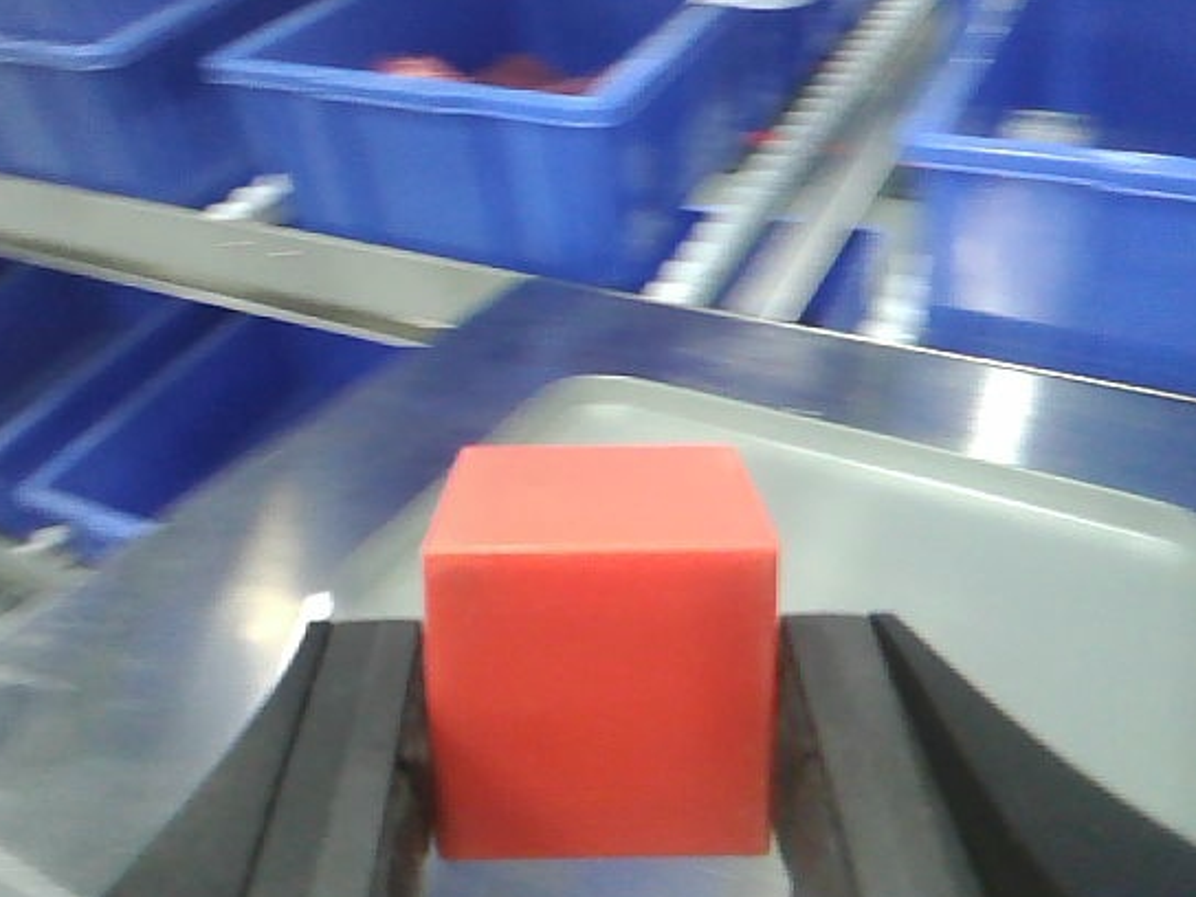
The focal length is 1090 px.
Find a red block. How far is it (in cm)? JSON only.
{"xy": [601, 643], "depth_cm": 10.6}
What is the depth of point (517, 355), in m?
0.693
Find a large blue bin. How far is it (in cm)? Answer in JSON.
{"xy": [1109, 126], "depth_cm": 97.9}
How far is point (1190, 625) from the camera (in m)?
0.453
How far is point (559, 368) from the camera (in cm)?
67.0
